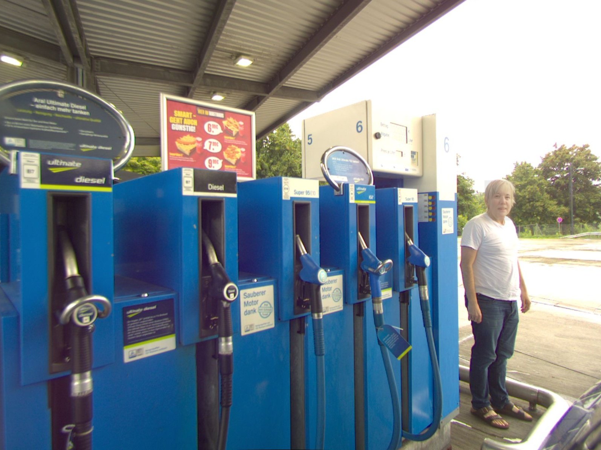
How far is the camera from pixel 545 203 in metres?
48.5

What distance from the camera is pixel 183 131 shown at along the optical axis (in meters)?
1.48

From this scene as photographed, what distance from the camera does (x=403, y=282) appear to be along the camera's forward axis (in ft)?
31.2

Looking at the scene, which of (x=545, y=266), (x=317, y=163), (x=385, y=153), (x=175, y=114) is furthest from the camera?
(x=545, y=266)

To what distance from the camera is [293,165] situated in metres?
1.58

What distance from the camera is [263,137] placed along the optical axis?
1.59 m

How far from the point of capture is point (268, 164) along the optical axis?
5.40ft

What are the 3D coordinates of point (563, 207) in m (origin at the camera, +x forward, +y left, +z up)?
(48.87, -33.33, 2.15)

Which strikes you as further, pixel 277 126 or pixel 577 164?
pixel 577 164

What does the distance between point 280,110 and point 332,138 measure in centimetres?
61

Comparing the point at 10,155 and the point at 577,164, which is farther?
the point at 577,164

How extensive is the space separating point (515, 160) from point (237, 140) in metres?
59.8

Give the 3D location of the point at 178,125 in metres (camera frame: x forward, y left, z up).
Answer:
(1.47, 0.49, 0.38)

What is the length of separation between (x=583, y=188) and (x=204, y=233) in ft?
205

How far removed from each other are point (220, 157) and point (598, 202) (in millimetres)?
61754

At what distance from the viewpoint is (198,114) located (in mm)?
1354

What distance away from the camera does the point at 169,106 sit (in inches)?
55.3

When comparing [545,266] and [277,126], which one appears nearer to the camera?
[277,126]

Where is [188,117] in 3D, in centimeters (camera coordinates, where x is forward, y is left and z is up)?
(149, 45, 42)

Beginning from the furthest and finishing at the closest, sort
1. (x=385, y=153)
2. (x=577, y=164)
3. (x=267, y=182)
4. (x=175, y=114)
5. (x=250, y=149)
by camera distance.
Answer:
(x=577, y=164) → (x=385, y=153) → (x=267, y=182) → (x=250, y=149) → (x=175, y=114)

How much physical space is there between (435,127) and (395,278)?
8248mm

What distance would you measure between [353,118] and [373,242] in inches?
1024

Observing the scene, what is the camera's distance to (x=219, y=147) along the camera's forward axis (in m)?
1.64
